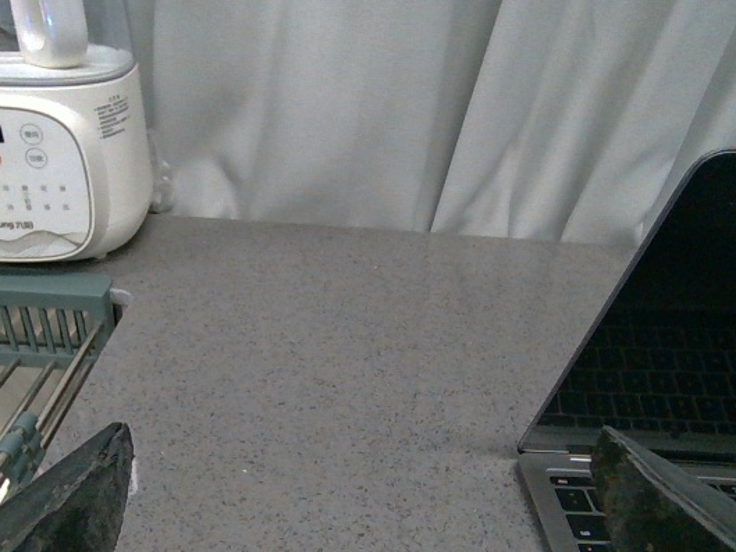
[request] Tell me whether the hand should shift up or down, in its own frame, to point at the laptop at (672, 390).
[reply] Down.
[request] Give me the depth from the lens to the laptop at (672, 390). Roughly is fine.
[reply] Approx. 315 mm.
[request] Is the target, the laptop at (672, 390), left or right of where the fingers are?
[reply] Right.
